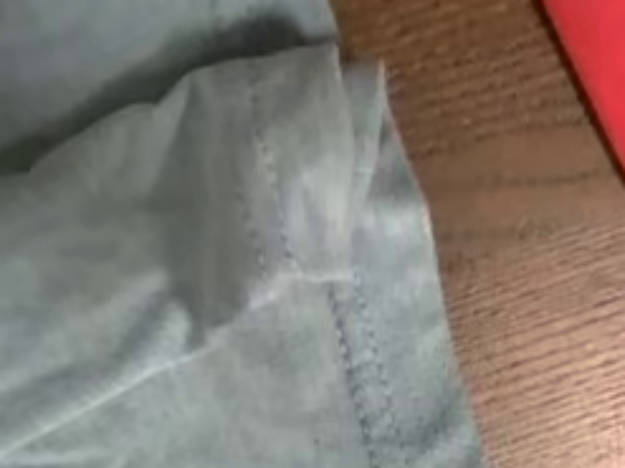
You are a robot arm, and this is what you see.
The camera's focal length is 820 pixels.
What is the distance between the surface at <552, 1> and the surface at <244, 390>, measured point to point? Measure in cm. -> about 9.3 cm
distance from the surface at <294, 153> to the surface at <39, 282>? Measure in cm. -> about 5.5 cm
What's the spatial distance between the surface at <115, 44> and the surface at <122, 67>? Measure in cm. -> about 0.4 cm
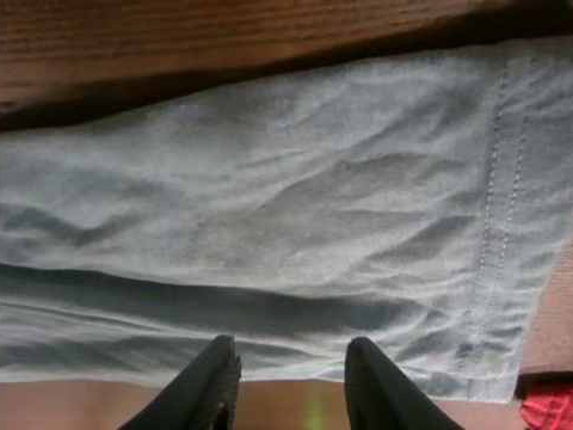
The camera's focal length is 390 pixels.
What is the distance between the surface at <244, 239> and the surface at <260, 407>, measured point to point? Measure in cm. -> about 17.4 cm
distance from the surface at <209, 394> to the surface at <457, 263>? Measure in cm. -> about 10.4 cm
What's the spatial distance between the surface at <74, 108> and the surface at <13, 292>? Measure in cm. -> about 9.4 cm
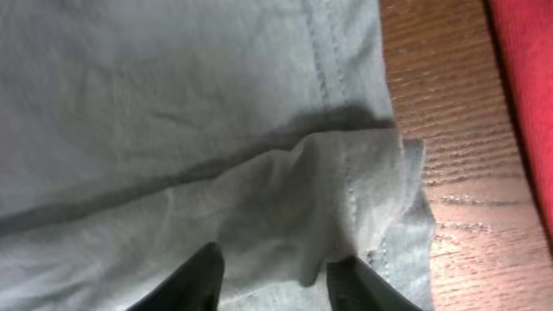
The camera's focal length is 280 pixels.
What is the distance between the surface at <193, 218> and the surface at <81, 80>, measured point to point? Measure in cm. -> about 5.9 cm
distance from the surface at <93, 160> to the surface at <162, 67>? Measure in cm. -> about 4.1 cm
What's the spatial distance between the surface at <247, 16> and the surface at <186, 38>? Measure in cm. -> about 2.0 cm
